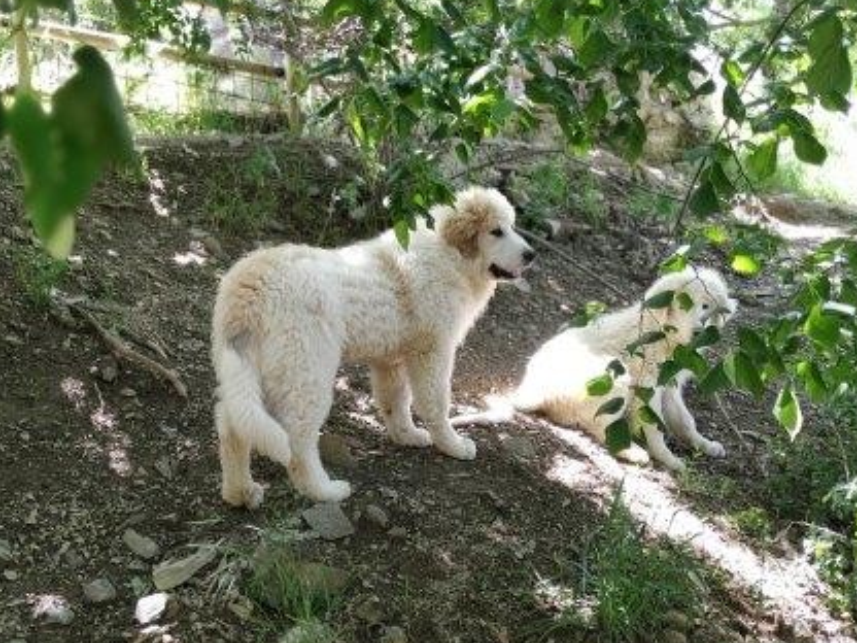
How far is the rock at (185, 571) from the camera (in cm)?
381.6
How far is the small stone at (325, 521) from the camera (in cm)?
423.0
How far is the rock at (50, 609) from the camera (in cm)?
363.1
